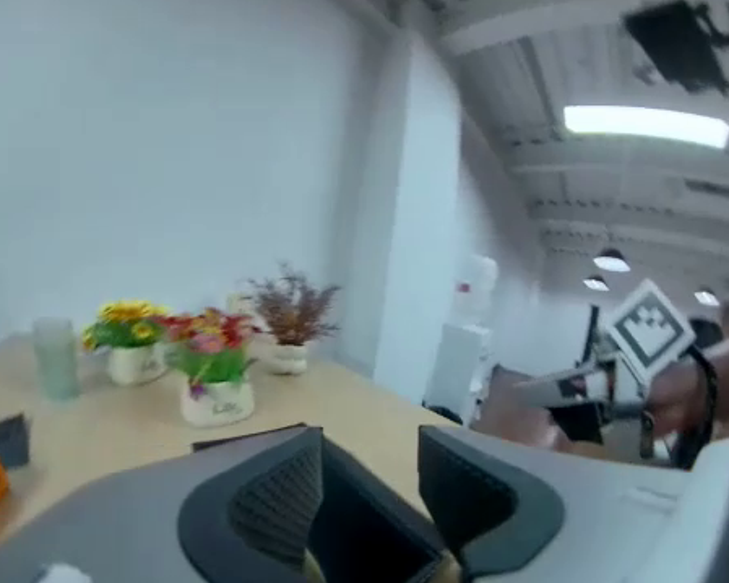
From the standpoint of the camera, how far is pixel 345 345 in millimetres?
1188

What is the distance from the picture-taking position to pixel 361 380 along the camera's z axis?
25.04 inches

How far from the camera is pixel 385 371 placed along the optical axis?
1106 mm

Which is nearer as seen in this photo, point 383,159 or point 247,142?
point 247,142

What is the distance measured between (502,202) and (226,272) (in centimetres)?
295.7

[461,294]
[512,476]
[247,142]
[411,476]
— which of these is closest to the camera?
[512,476]

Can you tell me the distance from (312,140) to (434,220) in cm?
69.1

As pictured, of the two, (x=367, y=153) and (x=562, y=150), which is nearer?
(x=367, y=153)

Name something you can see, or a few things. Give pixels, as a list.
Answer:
- box (372, 559)

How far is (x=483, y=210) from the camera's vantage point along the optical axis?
2273 millimetres

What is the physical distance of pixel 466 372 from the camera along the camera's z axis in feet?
4.40

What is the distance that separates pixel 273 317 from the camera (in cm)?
58.1

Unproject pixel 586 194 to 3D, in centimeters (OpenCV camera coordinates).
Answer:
(315.2, -147.6, 267.2)

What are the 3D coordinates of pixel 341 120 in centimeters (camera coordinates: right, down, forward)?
(-11.0, -80.9, 104.7)

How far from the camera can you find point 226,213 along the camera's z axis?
2.570 ft

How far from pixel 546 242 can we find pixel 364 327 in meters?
4.46

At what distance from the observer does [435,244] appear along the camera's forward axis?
1.25 metres

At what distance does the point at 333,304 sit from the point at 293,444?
1.08m
